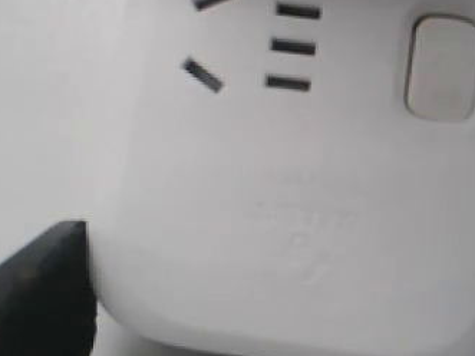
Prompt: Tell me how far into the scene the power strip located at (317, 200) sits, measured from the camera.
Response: 10.6 centimetres

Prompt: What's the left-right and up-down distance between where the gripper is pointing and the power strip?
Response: right: 0.1 centimetres, then up: 2.2 centimetres

